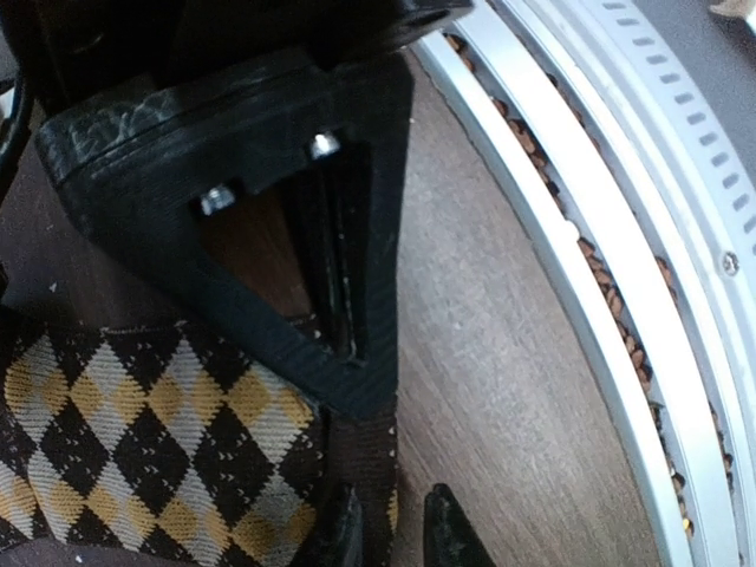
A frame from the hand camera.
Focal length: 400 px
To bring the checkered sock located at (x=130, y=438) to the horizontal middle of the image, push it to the right.
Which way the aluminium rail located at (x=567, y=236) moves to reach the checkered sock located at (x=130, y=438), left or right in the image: left.
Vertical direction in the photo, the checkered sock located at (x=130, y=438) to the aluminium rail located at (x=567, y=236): up.
